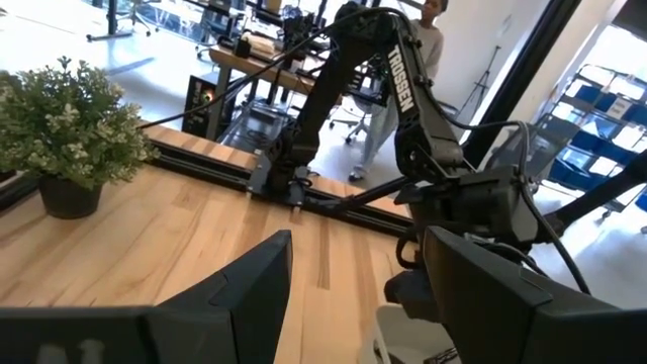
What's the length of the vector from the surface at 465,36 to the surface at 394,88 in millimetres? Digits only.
4726
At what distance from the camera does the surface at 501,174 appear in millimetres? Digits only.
330
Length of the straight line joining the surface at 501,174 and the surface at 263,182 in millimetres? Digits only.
500
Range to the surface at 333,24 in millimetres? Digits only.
508
